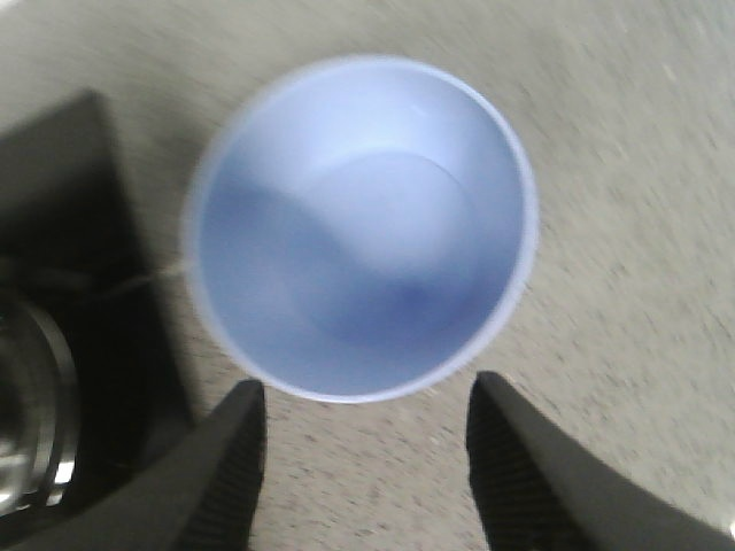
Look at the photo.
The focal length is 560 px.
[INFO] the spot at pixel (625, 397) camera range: 270 millimetres
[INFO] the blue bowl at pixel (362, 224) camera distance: 302 millimetres
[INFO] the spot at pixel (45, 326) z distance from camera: 333 millimetres
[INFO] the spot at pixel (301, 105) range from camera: 271 millimetres
